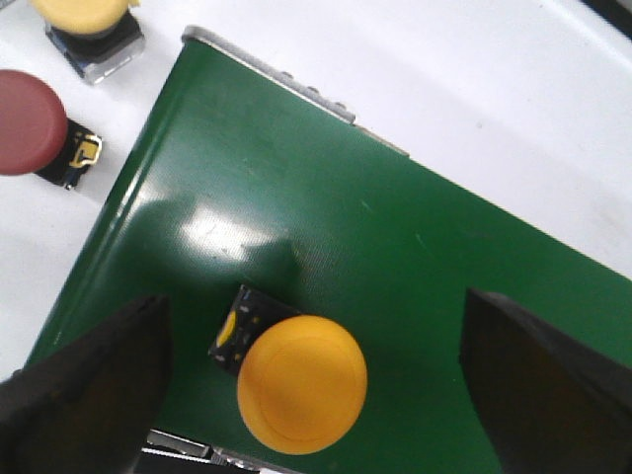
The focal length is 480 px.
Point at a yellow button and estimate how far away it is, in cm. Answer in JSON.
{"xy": [301, 383], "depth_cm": 14.6}
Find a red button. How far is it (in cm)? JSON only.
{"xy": [28, 119], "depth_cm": 17.6}
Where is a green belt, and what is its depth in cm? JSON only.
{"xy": [395, 228], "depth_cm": 22.6}
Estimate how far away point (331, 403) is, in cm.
14.8
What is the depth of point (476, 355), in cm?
10.4
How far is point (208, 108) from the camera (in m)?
0.20
